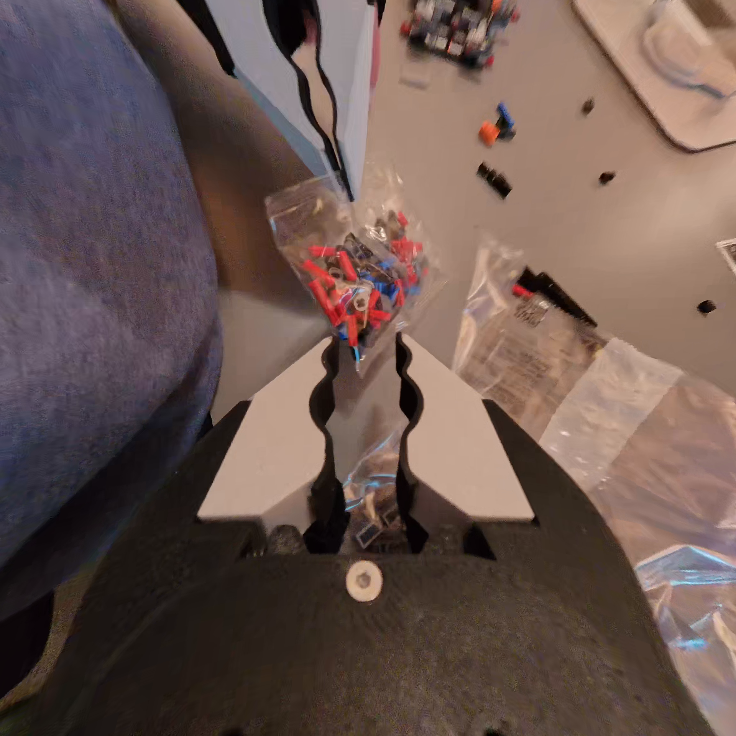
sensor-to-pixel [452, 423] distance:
0.09 metres.
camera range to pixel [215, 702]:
0.04 metres.
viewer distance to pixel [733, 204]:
0.29 metres.
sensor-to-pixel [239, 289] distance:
0.19 metres.
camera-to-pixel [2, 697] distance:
0.13 metres.
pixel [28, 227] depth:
0.09 metres.
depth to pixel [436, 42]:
0.27 metres.
